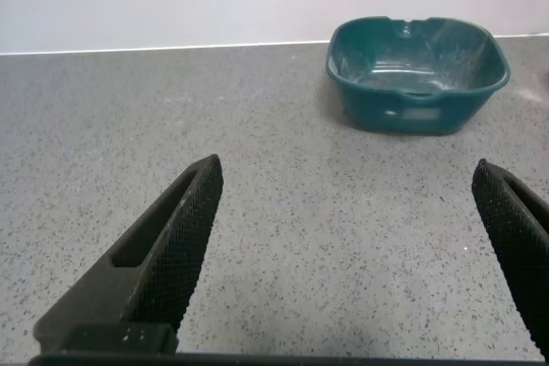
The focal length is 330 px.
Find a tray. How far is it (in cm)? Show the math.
Location: (416, 97)
Opposite edges: (328, 76), (509, 76)
Size in the image = 509 - 328 = 181 px
Actual size ~ 19.8 cm
Distance from the camera = focal length * actual size / size in the image = 330 * 19.8 / 181 = 36.1 cm
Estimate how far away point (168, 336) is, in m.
0.061
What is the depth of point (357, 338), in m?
0.249
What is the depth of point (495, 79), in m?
0.380
